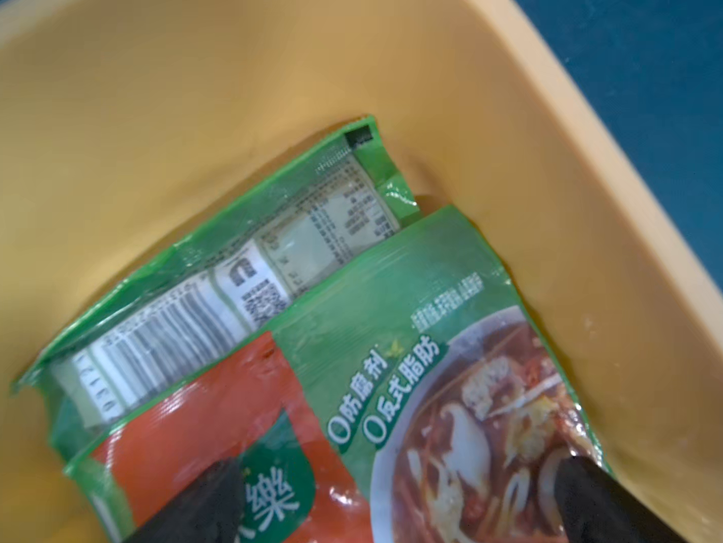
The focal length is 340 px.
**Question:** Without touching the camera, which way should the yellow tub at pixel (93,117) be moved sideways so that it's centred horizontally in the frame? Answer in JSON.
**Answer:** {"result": "right"}

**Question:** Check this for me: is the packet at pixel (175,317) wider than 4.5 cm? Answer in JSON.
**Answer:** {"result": false}

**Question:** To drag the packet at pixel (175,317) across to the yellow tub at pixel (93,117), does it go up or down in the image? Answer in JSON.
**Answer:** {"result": "up"}

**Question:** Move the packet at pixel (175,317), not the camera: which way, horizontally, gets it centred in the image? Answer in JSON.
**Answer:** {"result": "right"}

